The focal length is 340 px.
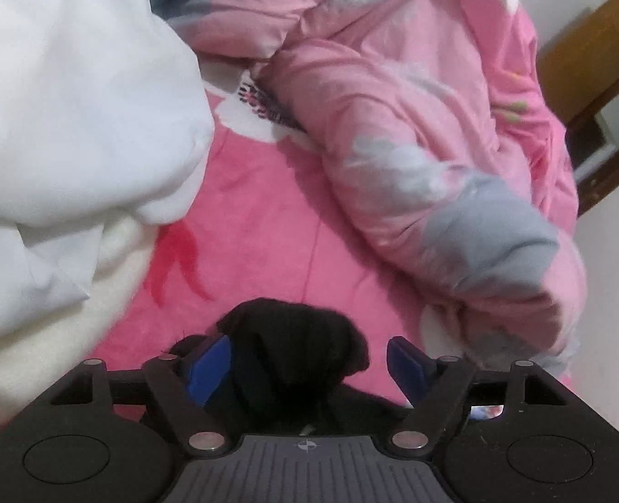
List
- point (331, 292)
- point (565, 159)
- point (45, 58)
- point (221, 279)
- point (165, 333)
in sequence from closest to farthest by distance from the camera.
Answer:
1. point (45, 58)
2. point (165, 333)
3. point (221, 279)
4. point (331, 292)
5. point (565, 159)

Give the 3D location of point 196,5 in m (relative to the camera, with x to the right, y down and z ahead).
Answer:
(-0.127, -0.287, 0.310)

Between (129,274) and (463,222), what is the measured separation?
0.29 m

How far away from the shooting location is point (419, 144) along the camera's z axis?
0.37 meters

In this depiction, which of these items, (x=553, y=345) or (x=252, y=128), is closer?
(x=553, y=345)

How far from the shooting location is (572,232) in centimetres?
63.9

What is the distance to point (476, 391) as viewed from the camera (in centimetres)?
8.7

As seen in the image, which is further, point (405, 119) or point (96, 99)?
point (405, 119)

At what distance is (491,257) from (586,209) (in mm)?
2125

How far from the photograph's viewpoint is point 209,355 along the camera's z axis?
0.11 m

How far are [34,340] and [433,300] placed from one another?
39.8cm

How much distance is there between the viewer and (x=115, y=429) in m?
0.06

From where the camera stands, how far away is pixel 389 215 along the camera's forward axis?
343mm

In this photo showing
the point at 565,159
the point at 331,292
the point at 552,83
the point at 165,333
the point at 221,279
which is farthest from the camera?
the point at 552,83

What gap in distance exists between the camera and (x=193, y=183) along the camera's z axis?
7.80 inches

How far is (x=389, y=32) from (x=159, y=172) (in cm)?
42.3

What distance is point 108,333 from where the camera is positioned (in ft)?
0.62

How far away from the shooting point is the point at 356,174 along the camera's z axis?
35.8 centimetres

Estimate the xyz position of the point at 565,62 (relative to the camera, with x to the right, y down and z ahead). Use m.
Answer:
(1.645, -1.239, 1.513)

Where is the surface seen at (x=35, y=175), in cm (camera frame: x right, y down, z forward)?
(-10.5, -3.1, 10.0)

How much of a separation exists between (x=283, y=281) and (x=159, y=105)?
0.18m

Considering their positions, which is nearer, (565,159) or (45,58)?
(45,58)

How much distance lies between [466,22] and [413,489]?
0.58 metres
